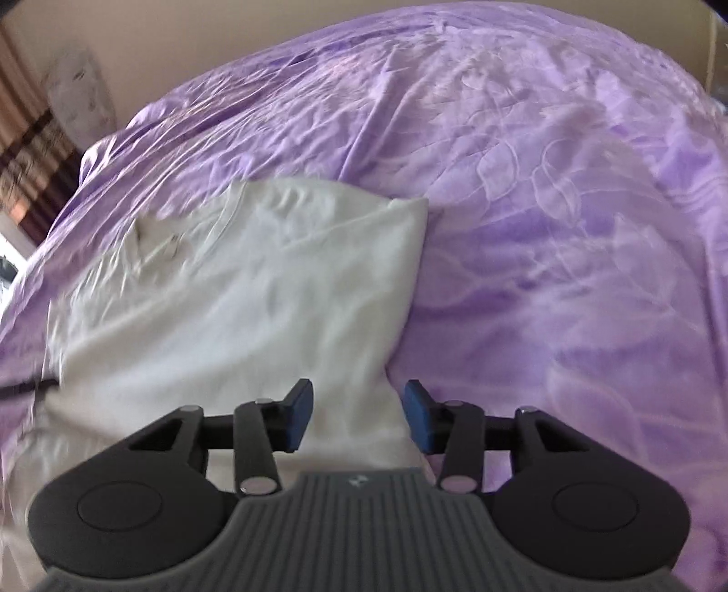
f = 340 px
The point at <223, 305> sits two hundred seventy-eight millimetres from the camera.
The camera depth at the sweatshirt near <255, 310> is two hundred sixty-four millimetres.
Looking through the camera, the point at <266, 333> is about two hundred forty-nine millimetres away.
Of the point at <466, 464> and the point at <363, 36>, the shallower in depth is the point at <466, 464>.
